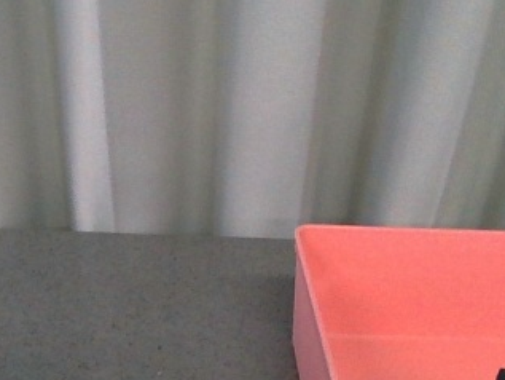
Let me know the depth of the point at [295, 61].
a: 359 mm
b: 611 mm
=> b
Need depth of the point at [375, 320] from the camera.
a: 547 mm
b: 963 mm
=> a
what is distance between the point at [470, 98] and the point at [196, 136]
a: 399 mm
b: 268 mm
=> b
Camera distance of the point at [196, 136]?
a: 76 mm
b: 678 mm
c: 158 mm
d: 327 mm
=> b
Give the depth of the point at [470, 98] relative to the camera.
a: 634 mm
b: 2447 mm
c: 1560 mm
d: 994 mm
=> a
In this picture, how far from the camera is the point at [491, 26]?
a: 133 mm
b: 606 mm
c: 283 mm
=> b
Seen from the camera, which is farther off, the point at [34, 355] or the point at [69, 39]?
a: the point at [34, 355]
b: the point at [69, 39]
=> b
